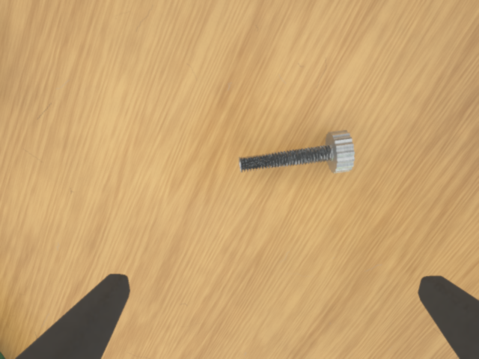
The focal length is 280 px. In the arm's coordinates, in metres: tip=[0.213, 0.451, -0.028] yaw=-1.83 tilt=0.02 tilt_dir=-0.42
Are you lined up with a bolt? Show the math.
Bolt: pixel (331, 152)
Going straight down, the gripper lands at: (262, 215)
Gap right in the image ≈ 0.030 m
Gap up in the image ≈ 0.037 m
Image right, in the arm's axes = (cos(yaw), sin(yaw)) = (cos(-1.83), sin(-1.83)) = (-0.256, -0.967)
Image up, in the arm's axes = (-sin(yaw), cos(yaw)) = (0.967, -0.256)
Move = gap right × image right + gap up × image up = 0.030 × (-0.256, -0.967) + 0.037 × (0.967, -0.256) = (0.028, -0.038) m
New position = tip + move = (0.213, 0.451) + (0.028, -0.038) = (0.241, 0.413) m
Distance to move = √(0.028² + (-0.038)²) = 0.047 m
Lined up (within 0.02 m)? 0.047 ≥ 0.02, so no
